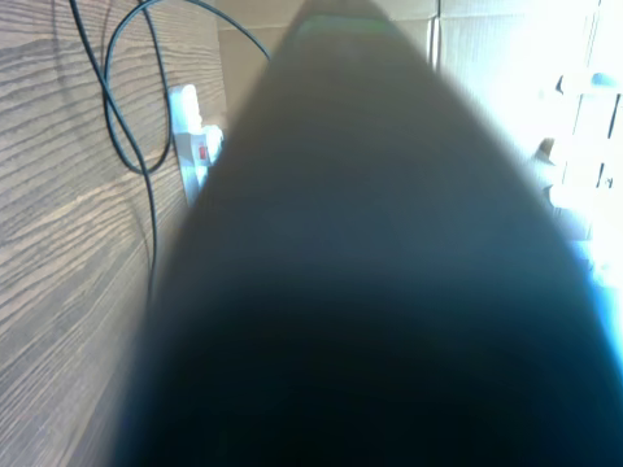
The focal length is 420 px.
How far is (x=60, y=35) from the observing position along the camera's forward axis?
1.059ft

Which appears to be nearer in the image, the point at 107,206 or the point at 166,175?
the point at 107,206

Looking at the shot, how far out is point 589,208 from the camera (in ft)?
3.27

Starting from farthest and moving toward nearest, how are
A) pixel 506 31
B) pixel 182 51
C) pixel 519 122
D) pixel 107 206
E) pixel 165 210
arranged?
pixel 519 122 → pixel 506 31 → pixel 182 51 → pixel 165 210 → pixel 107 206

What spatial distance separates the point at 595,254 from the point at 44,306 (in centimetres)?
116.4

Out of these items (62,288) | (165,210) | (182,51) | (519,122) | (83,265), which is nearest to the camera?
(62,288)

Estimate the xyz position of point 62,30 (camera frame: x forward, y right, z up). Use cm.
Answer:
(32.7, -19.7, 16.1)

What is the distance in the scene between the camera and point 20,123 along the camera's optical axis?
0.28m

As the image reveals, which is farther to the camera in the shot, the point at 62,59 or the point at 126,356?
the point at 126,356

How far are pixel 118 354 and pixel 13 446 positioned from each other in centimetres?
13.9

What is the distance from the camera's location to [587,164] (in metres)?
0.95

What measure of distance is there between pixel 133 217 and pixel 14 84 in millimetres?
185

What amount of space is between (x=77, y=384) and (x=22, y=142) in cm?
18.9

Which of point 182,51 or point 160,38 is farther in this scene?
point 182,51

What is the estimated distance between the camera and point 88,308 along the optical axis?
35.0 cm

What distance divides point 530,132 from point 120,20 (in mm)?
841

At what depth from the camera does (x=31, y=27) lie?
29.1 centimetres

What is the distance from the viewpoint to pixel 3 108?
262 mm

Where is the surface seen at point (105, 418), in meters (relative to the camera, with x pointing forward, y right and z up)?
(0.369, -0.183, -0.165)

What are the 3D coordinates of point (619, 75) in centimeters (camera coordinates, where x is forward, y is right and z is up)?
(87.3, 63.5, 32.5)

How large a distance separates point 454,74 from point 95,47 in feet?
2.38

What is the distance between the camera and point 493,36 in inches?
33.44

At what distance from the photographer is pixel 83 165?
35.1cm
